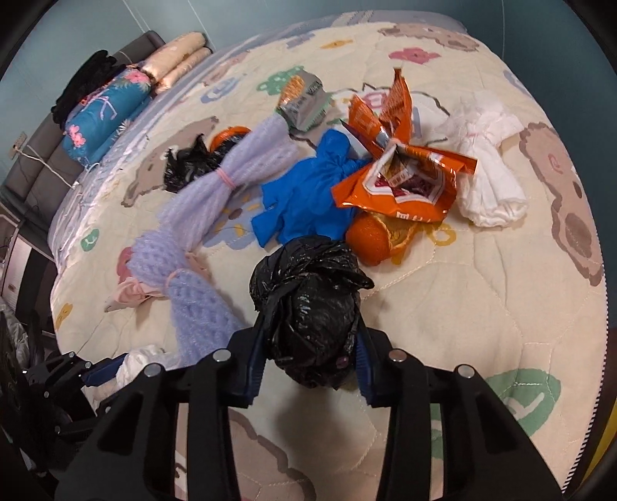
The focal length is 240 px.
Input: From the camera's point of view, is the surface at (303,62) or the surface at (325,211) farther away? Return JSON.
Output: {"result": "surface at (303,62)"}
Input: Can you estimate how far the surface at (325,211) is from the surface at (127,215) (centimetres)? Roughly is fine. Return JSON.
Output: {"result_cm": 36}
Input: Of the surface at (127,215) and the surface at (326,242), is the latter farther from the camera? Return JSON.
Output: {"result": false}
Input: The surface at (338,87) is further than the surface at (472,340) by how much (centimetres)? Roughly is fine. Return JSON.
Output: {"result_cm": 16}
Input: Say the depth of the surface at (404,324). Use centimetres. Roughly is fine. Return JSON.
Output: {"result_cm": 12}
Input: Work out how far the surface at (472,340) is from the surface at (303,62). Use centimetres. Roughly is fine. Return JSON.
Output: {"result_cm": 48}
